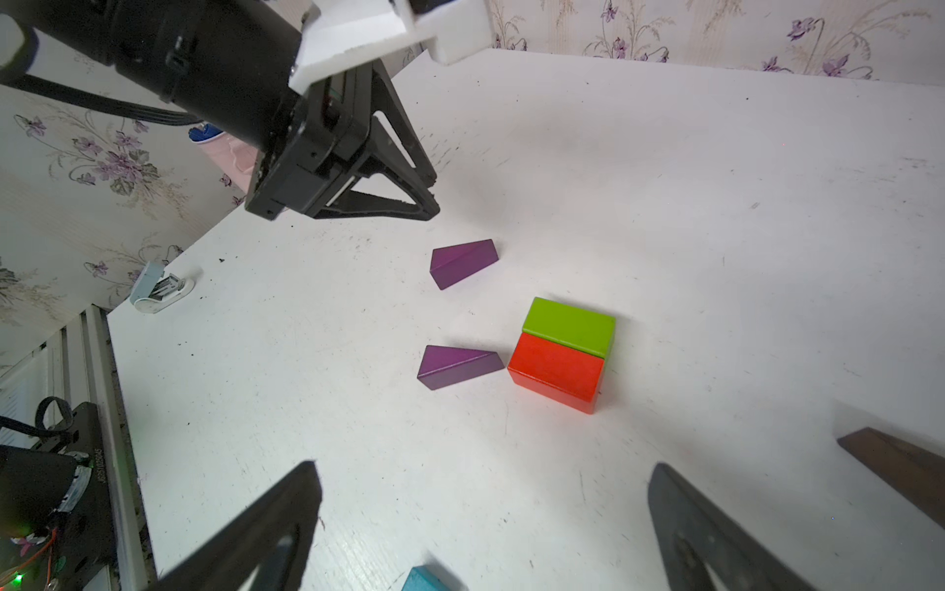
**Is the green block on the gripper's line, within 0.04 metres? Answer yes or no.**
No.

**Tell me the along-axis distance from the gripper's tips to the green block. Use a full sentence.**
Counting only the direction the gripper points, the green block is ahead of the jaw tips by 0.139 metres.

